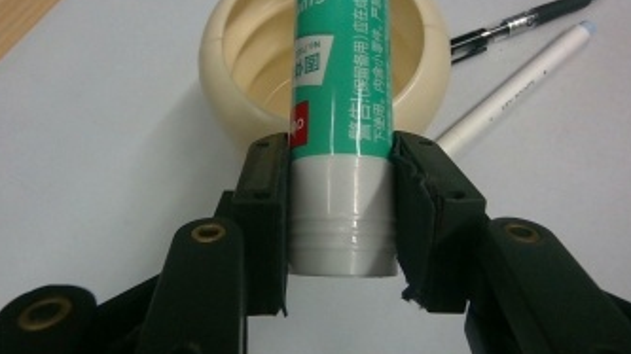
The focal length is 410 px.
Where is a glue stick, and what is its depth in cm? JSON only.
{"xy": [342, 118], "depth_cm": 9.5}
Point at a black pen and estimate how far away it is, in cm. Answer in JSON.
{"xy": [470, 44], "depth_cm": 25.5}
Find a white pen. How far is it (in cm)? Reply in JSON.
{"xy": [561, 48], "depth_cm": 24.8}
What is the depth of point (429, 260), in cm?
7.7
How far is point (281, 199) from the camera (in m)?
0.079
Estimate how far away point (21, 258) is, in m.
0.236
